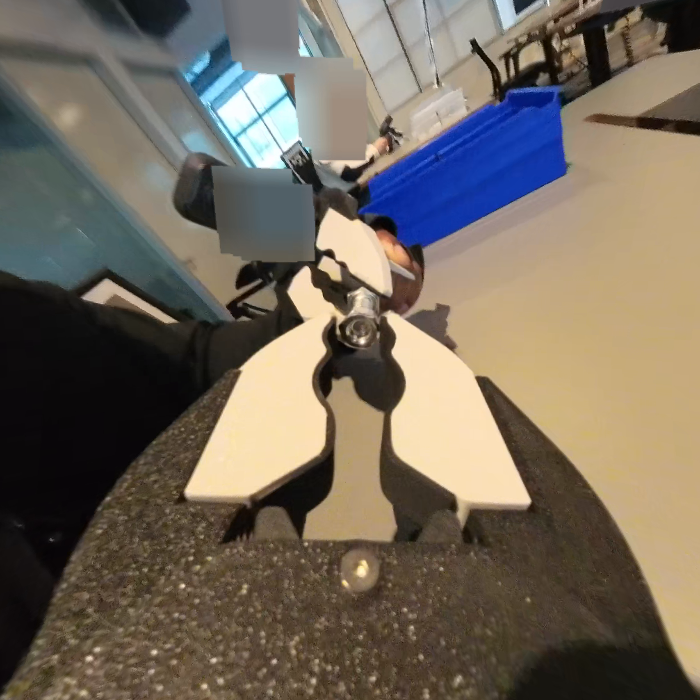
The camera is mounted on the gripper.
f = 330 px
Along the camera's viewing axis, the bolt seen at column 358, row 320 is 144 mm out.
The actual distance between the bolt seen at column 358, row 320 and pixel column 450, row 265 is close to 320 mm.
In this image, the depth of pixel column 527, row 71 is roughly 3098 mm.
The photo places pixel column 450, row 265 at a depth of 422 mm.
